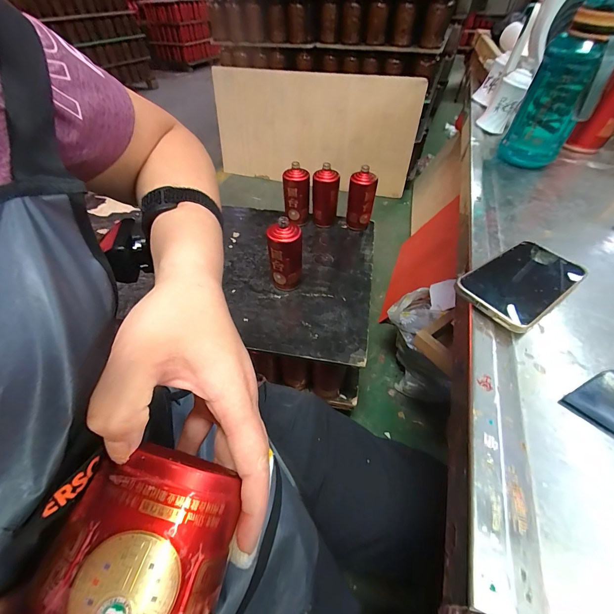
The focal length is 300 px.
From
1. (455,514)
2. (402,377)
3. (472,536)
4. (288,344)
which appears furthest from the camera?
(402,377)

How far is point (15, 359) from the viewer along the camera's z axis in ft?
0.446

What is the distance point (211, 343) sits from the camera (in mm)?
162

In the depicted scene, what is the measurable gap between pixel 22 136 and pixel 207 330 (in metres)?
0.146

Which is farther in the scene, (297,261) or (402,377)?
(402,377)

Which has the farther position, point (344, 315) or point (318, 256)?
point (318, 256)

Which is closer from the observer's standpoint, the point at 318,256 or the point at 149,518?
the point at 149,518

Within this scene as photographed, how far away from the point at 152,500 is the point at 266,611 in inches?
6.16

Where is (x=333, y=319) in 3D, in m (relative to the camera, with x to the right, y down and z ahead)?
(0.065, 0.030, 0.743)

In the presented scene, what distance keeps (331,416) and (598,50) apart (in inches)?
24.74

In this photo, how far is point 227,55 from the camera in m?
1.632

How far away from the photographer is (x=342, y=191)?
1.668 m

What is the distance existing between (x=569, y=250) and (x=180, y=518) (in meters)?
0.498

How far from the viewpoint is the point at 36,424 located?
0.140 m

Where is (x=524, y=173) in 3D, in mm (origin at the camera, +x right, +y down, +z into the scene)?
(381, -233, 530)

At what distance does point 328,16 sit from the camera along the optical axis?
1278mm

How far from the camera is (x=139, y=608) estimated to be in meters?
0.117

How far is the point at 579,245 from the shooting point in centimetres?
39.9

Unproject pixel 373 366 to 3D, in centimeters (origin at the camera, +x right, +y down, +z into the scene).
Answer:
(22.4, 20.0, 102.0)

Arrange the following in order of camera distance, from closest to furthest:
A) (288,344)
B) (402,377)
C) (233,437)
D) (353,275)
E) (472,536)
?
(233,437), (472,536), (288,344), (353,275), (402,377)

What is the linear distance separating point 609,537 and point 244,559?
0.219 metres

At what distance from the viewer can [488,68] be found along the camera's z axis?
2.548 ft

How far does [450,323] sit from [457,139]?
120.3 centimetres
